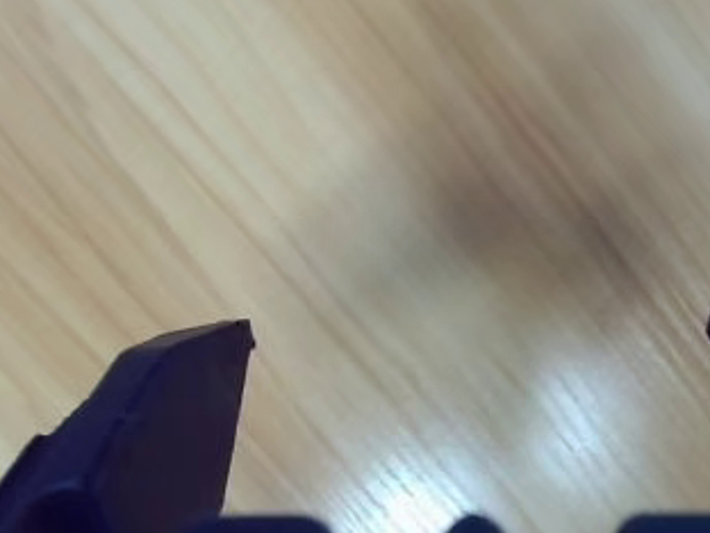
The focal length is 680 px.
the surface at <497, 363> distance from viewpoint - 21.1 centimeters
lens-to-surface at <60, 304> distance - 24.1 centimeters
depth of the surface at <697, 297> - 19.8 centimeters
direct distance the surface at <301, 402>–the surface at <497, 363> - 6.5 centimeters
